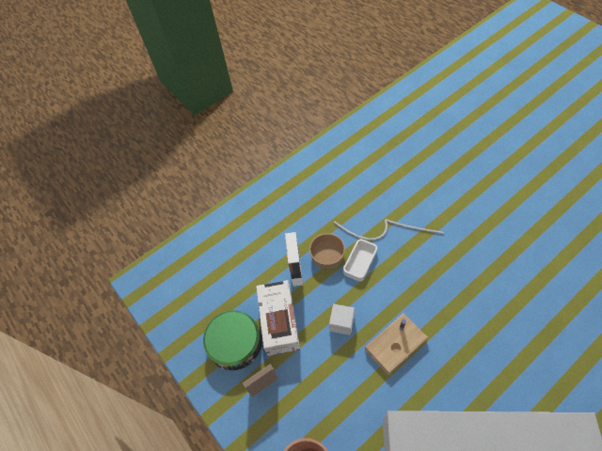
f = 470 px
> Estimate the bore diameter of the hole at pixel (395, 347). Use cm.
1.5 cm
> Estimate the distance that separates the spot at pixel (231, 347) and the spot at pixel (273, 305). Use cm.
8.5 cm
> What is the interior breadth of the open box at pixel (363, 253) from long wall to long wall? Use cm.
3.1 cm
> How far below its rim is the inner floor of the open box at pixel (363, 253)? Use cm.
1.2 cm
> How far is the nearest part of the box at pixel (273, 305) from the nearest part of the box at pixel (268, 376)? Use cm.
2.9 cm
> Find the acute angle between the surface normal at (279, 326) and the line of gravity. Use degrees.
0 deg
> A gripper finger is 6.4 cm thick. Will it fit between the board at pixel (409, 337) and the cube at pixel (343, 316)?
No
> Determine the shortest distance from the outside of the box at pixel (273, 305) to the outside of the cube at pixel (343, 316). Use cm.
4.9 cm
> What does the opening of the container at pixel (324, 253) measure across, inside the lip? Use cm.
5.5 cm
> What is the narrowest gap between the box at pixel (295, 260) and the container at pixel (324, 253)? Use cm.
1.8 cm
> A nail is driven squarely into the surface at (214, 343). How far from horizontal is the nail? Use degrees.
90 deg
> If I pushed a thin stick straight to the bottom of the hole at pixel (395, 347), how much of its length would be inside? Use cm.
0.7 cm
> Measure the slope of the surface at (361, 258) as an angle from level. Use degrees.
0 deg
